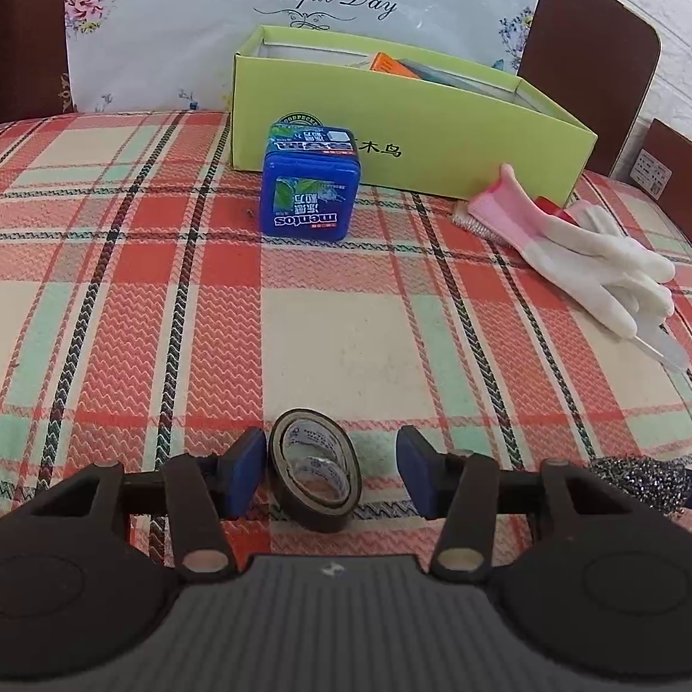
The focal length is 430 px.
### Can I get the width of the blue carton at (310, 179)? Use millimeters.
About 53 mm.

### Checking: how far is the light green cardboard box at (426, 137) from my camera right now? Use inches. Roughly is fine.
About 11 in.

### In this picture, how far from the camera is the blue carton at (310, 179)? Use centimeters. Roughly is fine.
22 cm, roughly.

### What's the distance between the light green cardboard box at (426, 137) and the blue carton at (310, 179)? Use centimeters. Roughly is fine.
~11 cm

